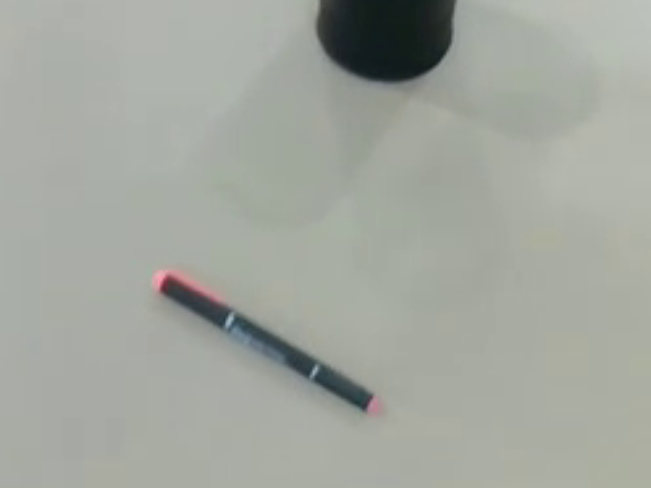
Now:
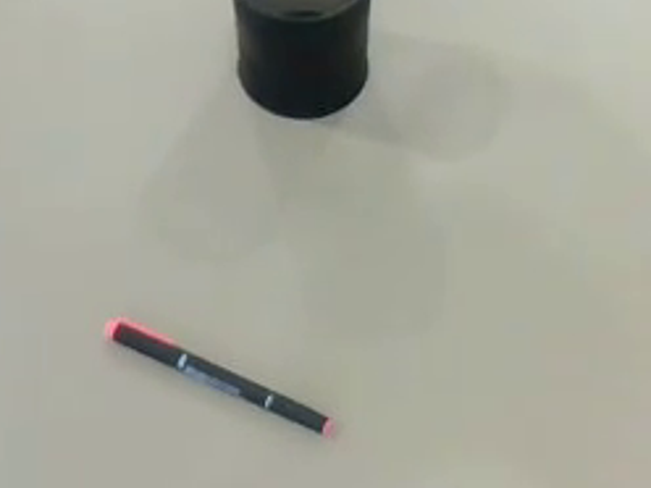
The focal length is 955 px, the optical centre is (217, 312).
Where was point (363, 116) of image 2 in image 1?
[441, 85]
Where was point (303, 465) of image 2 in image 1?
[339, 441]
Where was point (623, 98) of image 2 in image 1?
out of view
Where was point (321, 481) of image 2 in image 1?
[360, 459]
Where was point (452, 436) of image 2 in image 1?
[500, 428]
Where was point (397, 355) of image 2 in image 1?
[452, 337]
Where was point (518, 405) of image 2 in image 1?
[571, 403]
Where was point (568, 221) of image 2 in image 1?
[641, 218]
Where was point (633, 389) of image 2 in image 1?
out of view
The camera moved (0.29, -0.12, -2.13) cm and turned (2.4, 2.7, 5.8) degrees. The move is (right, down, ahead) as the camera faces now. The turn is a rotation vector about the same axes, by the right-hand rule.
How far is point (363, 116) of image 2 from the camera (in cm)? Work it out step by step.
In image 1: (441, 85)
Lens distortion: too large to triangulate
Depth by eye: about 57.4 cm
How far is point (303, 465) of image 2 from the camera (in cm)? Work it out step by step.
In image 1: (339, 441)
Lens distortion: small
Corrected for the turn = (339, 441) rotated by (-2.4, -2.7, -5.8) degrees = (309, 470)
Parallax in x = 309 - 303 = 6 px, too small to triangulate
Depth by eye: about 50.2 cm
